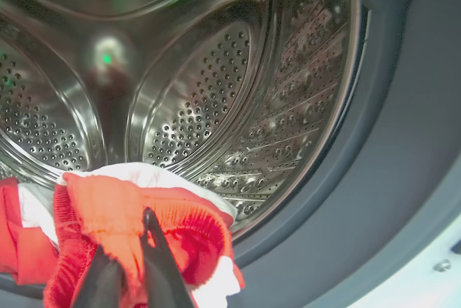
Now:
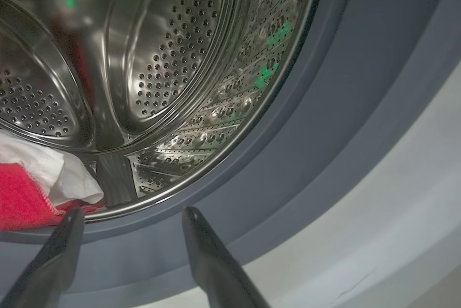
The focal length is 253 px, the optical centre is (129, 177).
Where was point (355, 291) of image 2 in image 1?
out of view
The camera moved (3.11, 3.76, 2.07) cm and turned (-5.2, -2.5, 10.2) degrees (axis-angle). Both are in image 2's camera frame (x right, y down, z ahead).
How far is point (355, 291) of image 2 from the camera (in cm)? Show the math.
Same point in image 1: out of view, so can't triangulate
Depth by eye ≈ 15.9 cm
